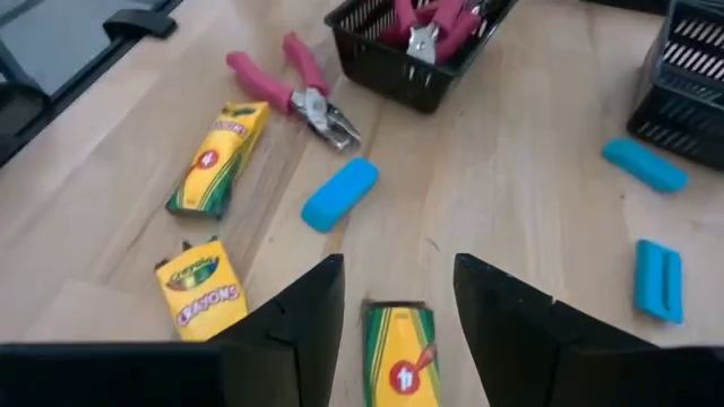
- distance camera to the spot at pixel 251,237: 227 mm
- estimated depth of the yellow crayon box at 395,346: 181 mm
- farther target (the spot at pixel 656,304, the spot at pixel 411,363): the spot at pixel 656,304
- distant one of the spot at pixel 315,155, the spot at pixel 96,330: the spot at pixel 315,155
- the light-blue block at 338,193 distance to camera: 237 mm
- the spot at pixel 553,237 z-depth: 245 mm
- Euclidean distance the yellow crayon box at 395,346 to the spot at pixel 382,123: 175 mm
